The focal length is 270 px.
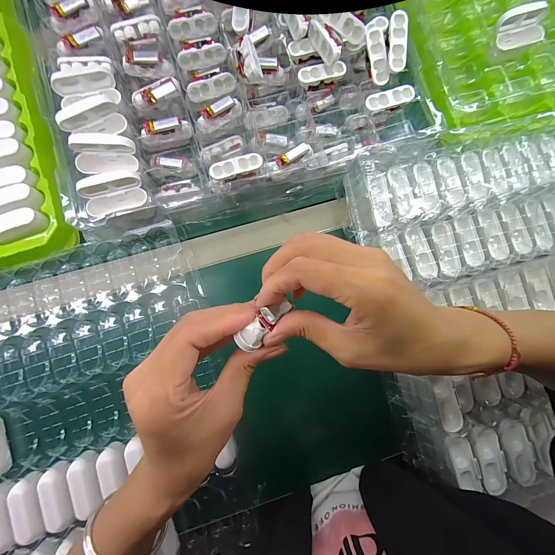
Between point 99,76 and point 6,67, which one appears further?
point 6,67

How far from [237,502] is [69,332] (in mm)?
291

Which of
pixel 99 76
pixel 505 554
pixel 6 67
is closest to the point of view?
pixel 505 554

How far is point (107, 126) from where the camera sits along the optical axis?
33.2 centimetres

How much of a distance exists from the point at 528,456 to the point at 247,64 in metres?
0.534

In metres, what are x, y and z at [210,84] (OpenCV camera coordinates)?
(-0.085, -0.247, 0.350)

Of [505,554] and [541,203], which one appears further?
[541,203]

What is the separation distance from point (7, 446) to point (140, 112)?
1.404ft

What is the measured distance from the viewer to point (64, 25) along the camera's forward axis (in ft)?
1.149

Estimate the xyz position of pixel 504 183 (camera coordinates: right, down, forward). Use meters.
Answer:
(0.277, -0.115, 0.322)

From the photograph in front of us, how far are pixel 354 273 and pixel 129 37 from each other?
0.436 m

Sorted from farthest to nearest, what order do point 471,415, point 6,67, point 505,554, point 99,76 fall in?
1. point 6,67
2. point 99,76
3. point 471,415
4. point 505,554

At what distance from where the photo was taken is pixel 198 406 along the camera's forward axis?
0.526ft

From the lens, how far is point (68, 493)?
11.40 inches

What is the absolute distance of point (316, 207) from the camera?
37.4 centimetres

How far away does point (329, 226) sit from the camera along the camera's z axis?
37.2 cm

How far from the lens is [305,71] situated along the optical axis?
34.4cm

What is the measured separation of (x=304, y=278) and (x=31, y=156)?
408 millimetres

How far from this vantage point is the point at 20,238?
1.096 ft

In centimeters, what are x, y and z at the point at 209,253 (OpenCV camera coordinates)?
(-9.1, -3.1, 36.4)

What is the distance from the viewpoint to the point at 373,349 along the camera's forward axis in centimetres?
15.1

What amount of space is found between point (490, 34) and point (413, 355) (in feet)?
1.595

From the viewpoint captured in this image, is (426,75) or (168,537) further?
(426,75)
